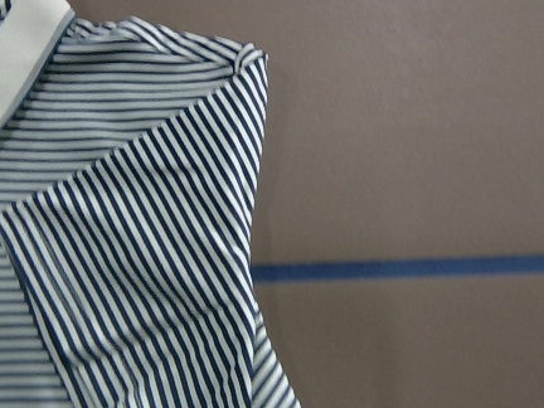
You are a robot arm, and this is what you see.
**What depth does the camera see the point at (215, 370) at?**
Approximately 30.0 centimetres.

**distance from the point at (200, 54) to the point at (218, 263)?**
That's roughly 12.8 centimetres.

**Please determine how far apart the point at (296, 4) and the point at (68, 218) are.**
Looks like 18.9 centimetres.

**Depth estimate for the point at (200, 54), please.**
It's roughly 34.7 centimetres from the lens.

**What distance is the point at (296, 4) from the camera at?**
36.3 centimetres from the camera.

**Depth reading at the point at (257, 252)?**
Around 32.3 centimetres.

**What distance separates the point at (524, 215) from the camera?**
Close to 32.1 centimetres.

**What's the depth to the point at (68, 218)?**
Somewhere near 32.2 centimetres.

